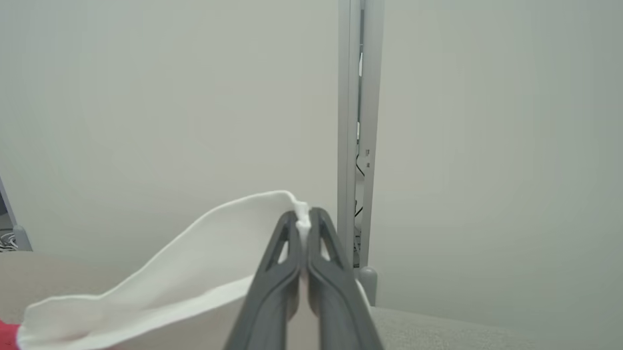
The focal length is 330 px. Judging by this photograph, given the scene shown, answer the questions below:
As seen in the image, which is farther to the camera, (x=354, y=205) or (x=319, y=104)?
(x=354, y=205)

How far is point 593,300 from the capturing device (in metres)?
0.601

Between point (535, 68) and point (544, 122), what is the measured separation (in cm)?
8.7

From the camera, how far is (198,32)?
25.01 inches

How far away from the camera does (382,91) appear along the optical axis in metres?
0.594

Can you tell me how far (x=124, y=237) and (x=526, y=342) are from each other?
34.98 inches

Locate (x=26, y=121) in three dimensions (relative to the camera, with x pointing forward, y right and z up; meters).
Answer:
(0.815, -0.735, 0.139)

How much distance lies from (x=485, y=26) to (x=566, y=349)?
45.3 cm

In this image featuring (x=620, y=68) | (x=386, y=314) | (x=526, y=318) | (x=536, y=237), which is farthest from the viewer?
(x=526, y=318)

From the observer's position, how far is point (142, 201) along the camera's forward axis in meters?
0.800

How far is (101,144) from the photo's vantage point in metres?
0.777

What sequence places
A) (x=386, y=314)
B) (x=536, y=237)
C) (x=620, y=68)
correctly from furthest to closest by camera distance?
(x=536, y=237) > (x=620, y=68) > (x=386, y=314)

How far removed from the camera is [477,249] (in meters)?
0.634

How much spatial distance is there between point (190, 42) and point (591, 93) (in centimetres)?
68.8

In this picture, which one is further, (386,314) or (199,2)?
(199,2)

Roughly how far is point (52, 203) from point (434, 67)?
101.8 cm

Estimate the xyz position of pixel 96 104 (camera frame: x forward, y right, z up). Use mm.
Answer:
(745, -496, 163)

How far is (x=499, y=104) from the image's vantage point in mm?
551

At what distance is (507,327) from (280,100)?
2.123 feet

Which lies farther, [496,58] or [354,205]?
[354,205]

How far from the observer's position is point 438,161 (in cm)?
60.4

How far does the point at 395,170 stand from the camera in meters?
0.630

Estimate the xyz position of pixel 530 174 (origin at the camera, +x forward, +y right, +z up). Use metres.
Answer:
(0.569, 0.370, 0.000)
